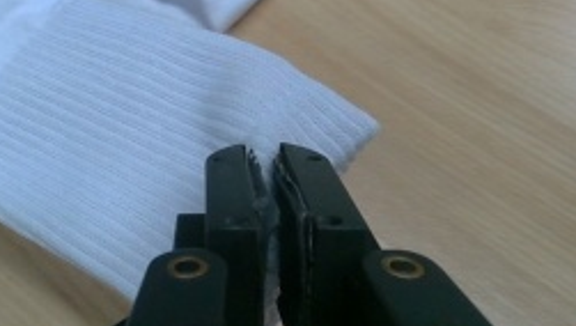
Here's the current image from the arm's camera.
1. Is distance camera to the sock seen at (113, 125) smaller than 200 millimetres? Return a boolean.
True
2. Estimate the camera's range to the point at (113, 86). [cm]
12.0 centimetres.
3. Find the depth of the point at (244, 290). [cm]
7.5 centimetres.
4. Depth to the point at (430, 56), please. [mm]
202 millimetres.
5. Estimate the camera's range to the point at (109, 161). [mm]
107 millimetres.
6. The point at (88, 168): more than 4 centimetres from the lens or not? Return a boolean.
True
